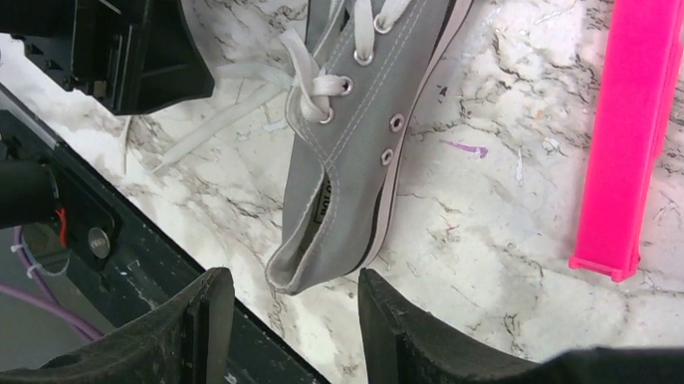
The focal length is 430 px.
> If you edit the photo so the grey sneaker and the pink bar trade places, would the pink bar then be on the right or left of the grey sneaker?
left
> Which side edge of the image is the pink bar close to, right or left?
right
